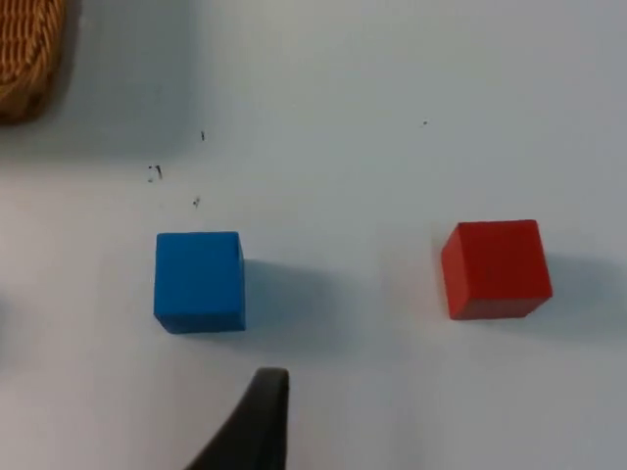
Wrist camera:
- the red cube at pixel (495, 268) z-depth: 348mm
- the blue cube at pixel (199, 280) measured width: 51mm
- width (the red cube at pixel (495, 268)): 67mm
